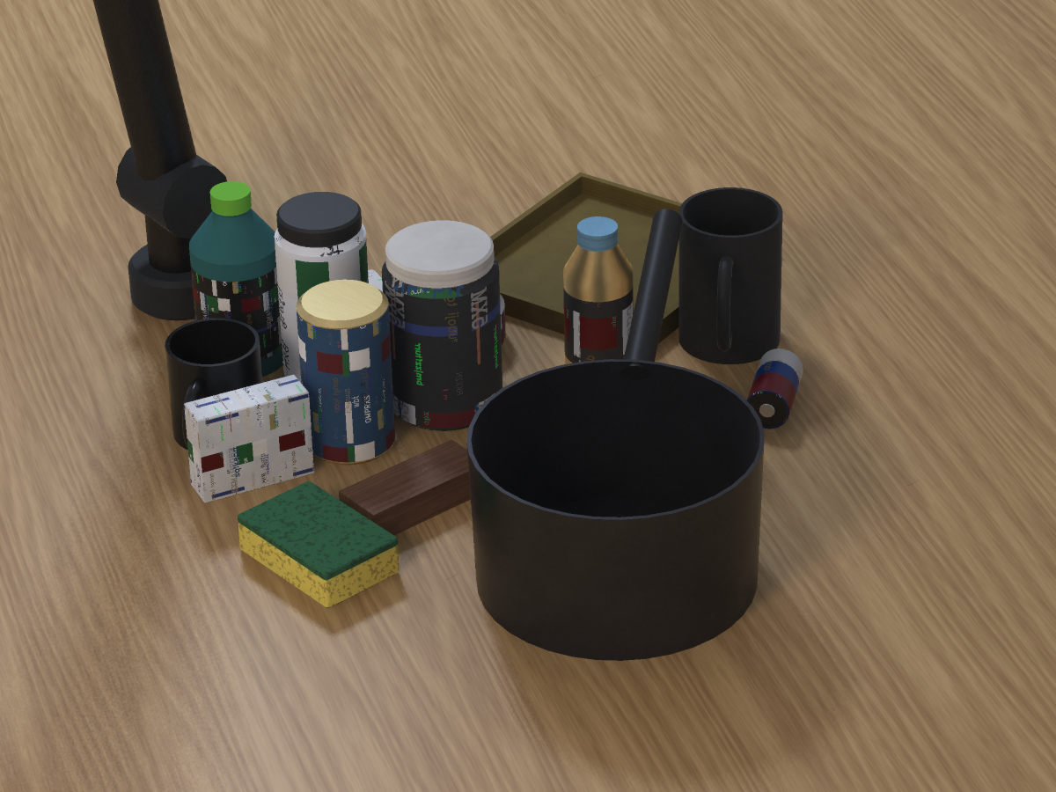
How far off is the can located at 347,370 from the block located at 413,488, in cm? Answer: About 10 cm
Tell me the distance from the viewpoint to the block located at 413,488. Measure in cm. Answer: About 242 cm
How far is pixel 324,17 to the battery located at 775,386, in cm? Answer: About 80 cm
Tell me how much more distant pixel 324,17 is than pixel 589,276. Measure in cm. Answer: About 60 cm
